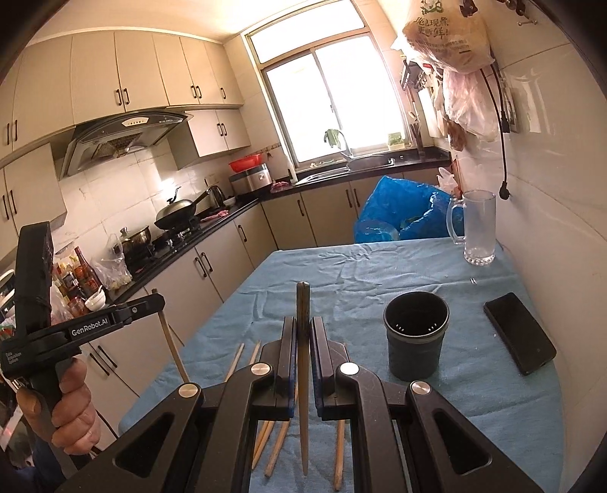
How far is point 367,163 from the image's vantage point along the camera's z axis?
145.0 centimetres

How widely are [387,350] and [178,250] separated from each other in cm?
113.1

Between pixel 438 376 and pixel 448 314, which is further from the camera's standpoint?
pixel 438 376

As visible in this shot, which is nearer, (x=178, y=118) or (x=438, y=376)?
(x=438, y=376)

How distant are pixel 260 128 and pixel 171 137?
2.885 ft

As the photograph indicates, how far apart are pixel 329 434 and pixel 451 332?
24.0 centimetres

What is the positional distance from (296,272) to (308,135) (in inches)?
73.31

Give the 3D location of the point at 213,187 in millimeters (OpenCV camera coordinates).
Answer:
(-765, -665, 1891)

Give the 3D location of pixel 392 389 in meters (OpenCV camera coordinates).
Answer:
(0.033, 0.045, 0.070)

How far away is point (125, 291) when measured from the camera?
83.1cm

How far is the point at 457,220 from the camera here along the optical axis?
621 mm

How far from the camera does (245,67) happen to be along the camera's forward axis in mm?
1674

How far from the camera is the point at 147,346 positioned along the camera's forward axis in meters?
0.889

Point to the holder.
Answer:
[415,334]

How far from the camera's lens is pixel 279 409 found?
6.6 cm

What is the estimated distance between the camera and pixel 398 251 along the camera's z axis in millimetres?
569

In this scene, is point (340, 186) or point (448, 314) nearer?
point (448, 314)

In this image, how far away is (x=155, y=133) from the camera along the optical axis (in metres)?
1.189
